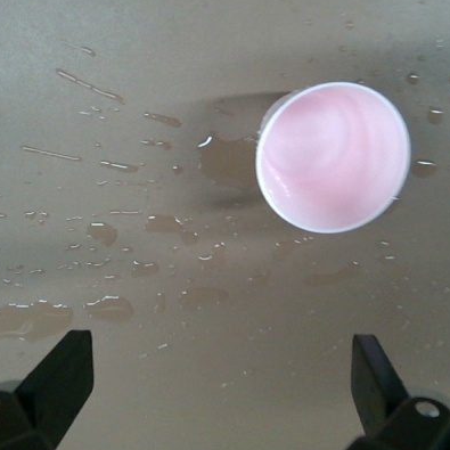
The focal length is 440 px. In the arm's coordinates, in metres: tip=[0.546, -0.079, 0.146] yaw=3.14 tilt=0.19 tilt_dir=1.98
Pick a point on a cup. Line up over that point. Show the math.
Cup: pixel (333, 155)
Where the gripper would land: (219, 223)
Offset right in the picture ≈ 0.079 m
Offset up in the picture ≈ 0.048 m
Picture right, in the arm's axes = (cos(yaw), sin(yaw)) = (cos(3.14), sin(3.14)) = (-1.000, 0.002)
Picture up, in the arm's axes = (-sin(yaw), cos(yaw)) = (-0.002, -1.000)
Move = offset right * picture right + offset up * picture up = 0.079 * (-1.000, 0.002) + 0.048 * (-0.002, -1.000) = (-0.079, -0.048) m
New position = tip + move = (0.546, -0.079) + (-0.079, -0.048) = (0.467, -0.127) m
Distance to move = sqrt((-0.079)^2 + (-0.048)^2) = 0.092 m
Lined up to begin with (within 0.02 m)? 0.092 >= 0.02, so no
